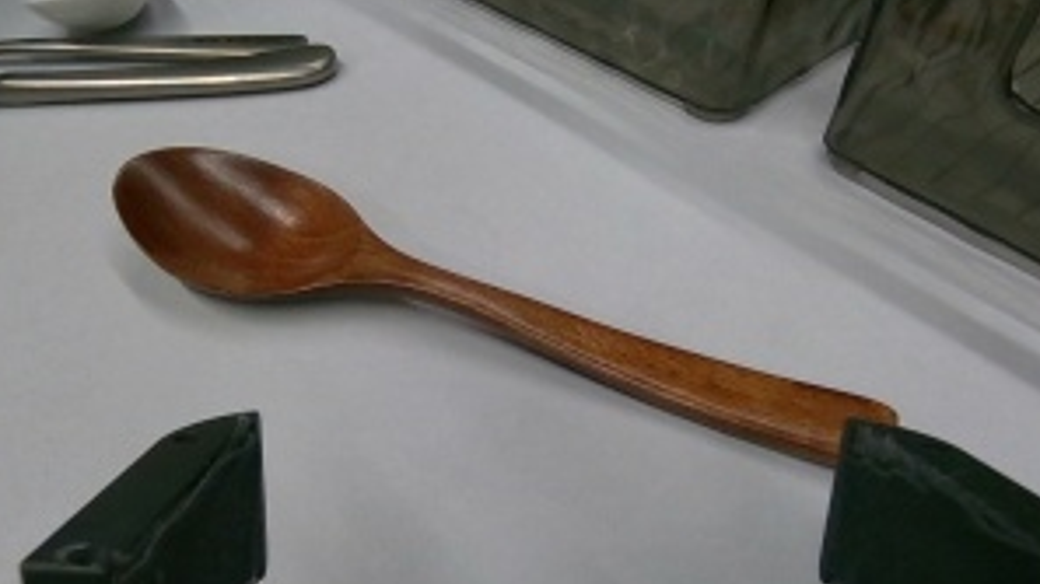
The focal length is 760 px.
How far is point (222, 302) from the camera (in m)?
0.185
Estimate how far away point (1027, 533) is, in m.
0.063
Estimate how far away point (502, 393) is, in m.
0.162
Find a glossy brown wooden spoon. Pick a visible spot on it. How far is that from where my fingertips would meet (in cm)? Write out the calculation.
Where the fingertips would meet: pixel (528, 443), depth ≈ 11.2 cm
Glossy brown wooden spoon: pixel (236, 222), depth ≈ 17.8 cm
Ahead = object depth − fingertip depth = 17.8 − 11.2 = 6.6 cm
Right of the fingertips ≈ -6.3 cm
Down from the fingertips ≈ -4.8 cm
Total distance = √(ahead² + right² + down²) = √(6.6² + (-6.3)² + (-4.8)²) = 10.3 cm
